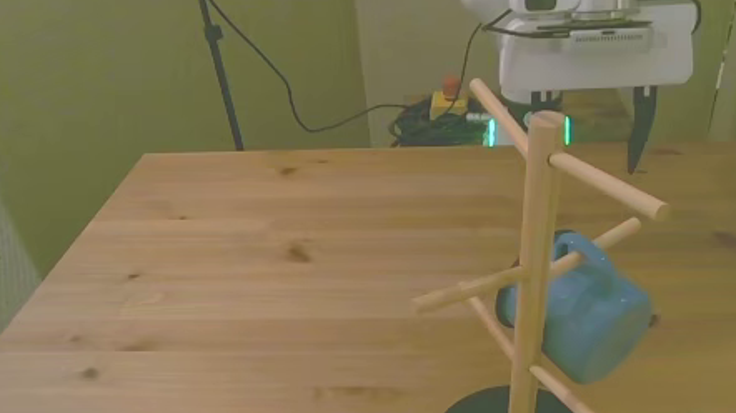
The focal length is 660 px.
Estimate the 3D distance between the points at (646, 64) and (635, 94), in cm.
3.3
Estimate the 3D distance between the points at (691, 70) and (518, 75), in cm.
17.4
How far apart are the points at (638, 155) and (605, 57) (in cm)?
11.4
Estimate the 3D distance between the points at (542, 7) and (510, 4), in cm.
3.1
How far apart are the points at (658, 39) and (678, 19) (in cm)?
2.6
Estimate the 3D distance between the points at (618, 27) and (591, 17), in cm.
3.0
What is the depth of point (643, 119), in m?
0.695
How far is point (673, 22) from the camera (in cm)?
65.4
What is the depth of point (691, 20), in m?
0.667
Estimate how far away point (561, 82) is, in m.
0.679
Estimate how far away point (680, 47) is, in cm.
66.2
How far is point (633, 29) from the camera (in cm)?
65.9
